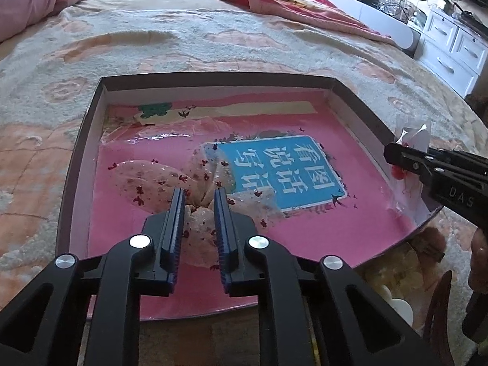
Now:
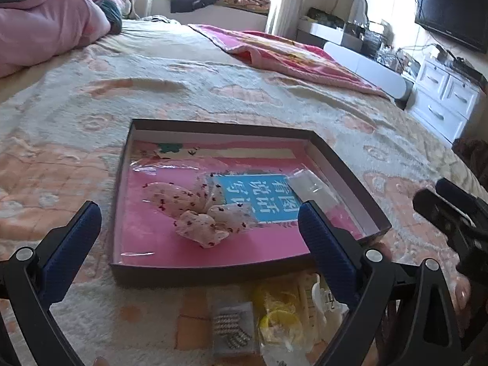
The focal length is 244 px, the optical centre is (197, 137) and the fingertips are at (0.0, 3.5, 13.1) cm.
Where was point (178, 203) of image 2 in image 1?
[165, 191]
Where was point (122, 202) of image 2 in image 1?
[86, 195]
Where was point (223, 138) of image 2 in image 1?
[223, 91]
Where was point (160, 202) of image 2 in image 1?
[137, 191]
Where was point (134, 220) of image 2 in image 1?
[103, 220]
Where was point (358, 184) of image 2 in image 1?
[395, 144]
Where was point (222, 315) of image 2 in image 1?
out of view
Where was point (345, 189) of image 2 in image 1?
[380, 151]
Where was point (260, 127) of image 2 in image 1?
[269, 74]
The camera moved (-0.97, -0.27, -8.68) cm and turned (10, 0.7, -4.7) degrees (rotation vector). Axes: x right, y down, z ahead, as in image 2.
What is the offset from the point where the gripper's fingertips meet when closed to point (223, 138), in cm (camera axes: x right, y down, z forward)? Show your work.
In image 1: (223, 91)
Lens distortion: small
Corrected for the turn = (223, 91) rotated by (-10, -0.7, 4.7) degrees = (221, 136)
Parallax in x = 221 - 223 = -2 px, too small to triangulate
Depth by eye ≈ 36.8 cm
Right of the camera ≈ 3.9 cm
Down from the camera ≈ 0.0 cm
Offset = (right, down, depth) - fingertips = (3.9, 0.0, 36.8) - (0.0, 3.5, 13.1) = (3.9, -3.5, 23.7) cm
Would the fingertips close on that exact spot? no
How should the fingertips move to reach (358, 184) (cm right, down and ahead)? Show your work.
In image 1: (395, 144)
Lens distortion: too large to triangulate
Depth by eye ≈ 27.5 cm
Right of the camera ≈ 21.9 cm
Down from the camera ≈ 6.4 cm
Offset = (right, down, depth) - fingertips = (21.9, 6.4, 27.5) - (0.0, 3.5, 13.1) = (21.9, 2.9, 14.4) cm
Would the fingertips close on that exact spot? no
